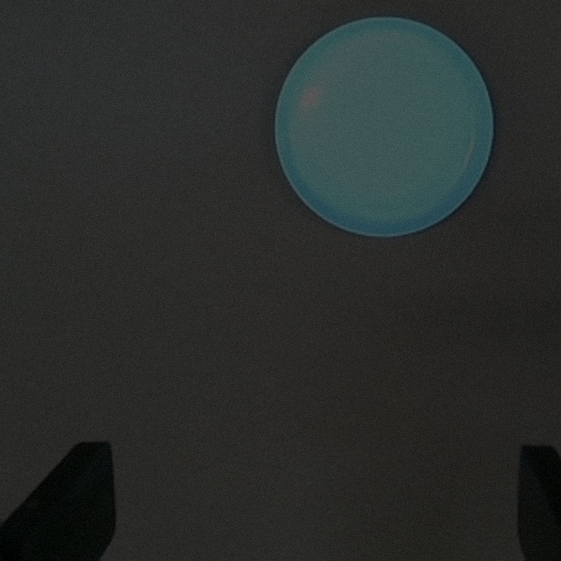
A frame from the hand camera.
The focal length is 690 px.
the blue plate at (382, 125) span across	18.9 cm
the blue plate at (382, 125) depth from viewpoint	59.8 cm
